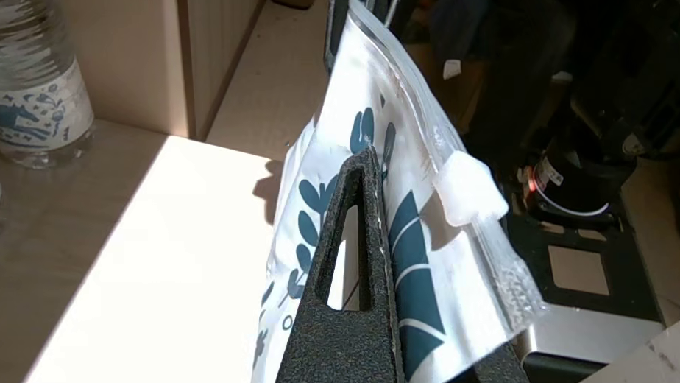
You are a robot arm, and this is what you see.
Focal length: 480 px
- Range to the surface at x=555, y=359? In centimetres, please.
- Close to 43.1 centimetres.
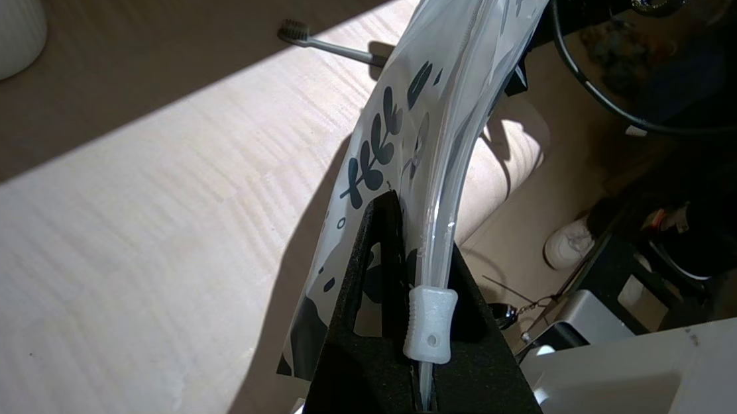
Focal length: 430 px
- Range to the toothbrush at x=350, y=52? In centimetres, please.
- Close to 36.4 centimetres.
